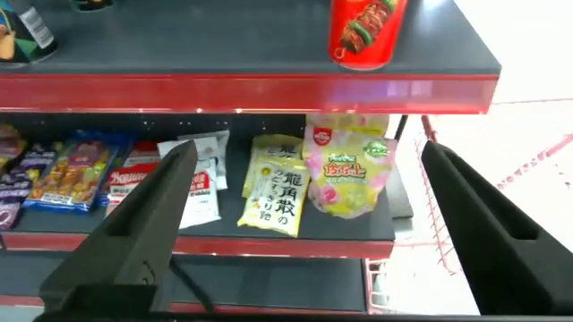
Tell me if the surface at column 414, row 102 is beyond 6.5 inches from the camera. True or false?

True.

Please verify whether the lens is less than 44 inches from the surface at column 127, row 182. True or false?

True.

From where the camera sits, does the surface at column 211, row 139 lie nearer than the surface at column 58, row 55? True or false?

False.

The surface at column 221, row 144 is how far from the camera?

30.0 inches.

Camera-to-surface at column 375, row 306 range?

35.3 inches.

